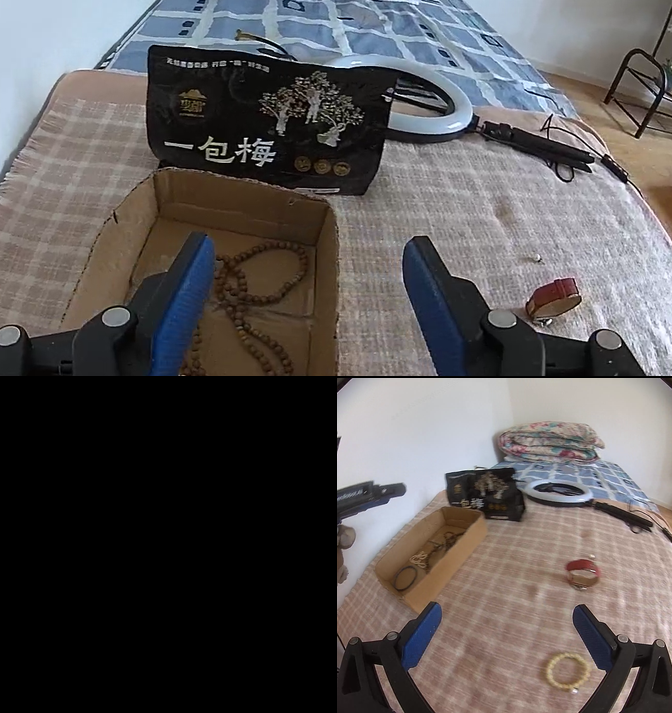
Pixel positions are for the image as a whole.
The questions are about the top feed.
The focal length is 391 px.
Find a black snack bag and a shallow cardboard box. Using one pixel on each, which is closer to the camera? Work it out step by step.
Black snack bag: pixel (267, 123), depth ≈ 37.6 cm
Shallow cardboard box: pixel (327, 249), depth ≈ 30.4 cm
Depths: 30.4 < 37.6
Answer: shallow cardboard box
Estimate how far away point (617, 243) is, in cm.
40.1
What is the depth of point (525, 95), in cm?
74.6
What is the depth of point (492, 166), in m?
0.505
